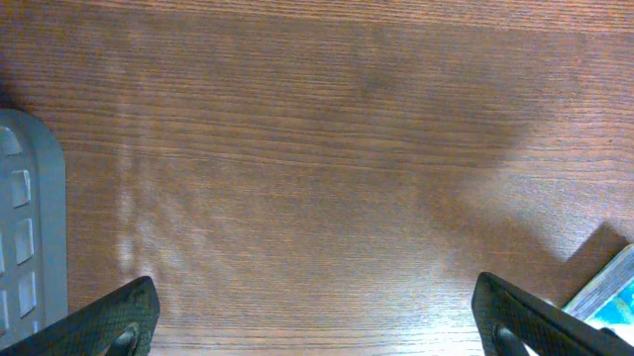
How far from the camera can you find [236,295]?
261 mm

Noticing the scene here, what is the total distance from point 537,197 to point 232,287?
249mm

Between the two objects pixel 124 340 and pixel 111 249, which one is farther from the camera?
pixel 111 249

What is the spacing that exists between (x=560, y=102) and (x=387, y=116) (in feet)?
0.41

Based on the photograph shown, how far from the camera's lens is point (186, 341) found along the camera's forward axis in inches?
10.61

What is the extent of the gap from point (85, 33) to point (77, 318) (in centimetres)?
23.3

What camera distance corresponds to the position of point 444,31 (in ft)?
0.73

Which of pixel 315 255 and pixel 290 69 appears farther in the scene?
pixel 315 255

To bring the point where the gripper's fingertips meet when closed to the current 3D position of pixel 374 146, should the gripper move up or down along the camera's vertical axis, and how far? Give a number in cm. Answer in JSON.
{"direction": "up", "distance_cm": 5.7}

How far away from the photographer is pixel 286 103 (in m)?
0.23

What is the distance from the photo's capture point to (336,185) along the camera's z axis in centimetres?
24.4

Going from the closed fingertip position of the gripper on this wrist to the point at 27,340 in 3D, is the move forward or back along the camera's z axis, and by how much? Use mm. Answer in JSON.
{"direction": "back", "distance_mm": 35}

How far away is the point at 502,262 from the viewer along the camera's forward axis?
25.5cm

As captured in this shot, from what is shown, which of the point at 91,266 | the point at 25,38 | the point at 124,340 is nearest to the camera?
the point at 124,340

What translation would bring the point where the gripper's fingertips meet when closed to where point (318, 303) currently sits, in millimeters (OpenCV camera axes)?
(1, 68, 167)

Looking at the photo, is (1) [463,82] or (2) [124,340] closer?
(2) [124,340]

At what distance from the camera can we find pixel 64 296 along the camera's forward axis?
0.831 ft

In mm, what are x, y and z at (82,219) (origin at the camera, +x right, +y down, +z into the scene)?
(-184, 32, 249)

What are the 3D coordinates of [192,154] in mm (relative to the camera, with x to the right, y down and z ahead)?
(-94, -18, 240)

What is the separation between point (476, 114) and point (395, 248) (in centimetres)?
11.8

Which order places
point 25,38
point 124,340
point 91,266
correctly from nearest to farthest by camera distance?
point 124,340
point 25,38
point 91,266

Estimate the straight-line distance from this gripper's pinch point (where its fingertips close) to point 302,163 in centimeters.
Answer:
15.3

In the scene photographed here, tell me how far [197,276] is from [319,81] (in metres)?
0.18

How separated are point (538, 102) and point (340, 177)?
15.4 centimetres

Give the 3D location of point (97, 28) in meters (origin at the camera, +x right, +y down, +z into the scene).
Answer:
(-0.155, -0.106, 0.223)

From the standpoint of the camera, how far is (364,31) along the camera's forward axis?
0.22 meters

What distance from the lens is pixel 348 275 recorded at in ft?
0.85
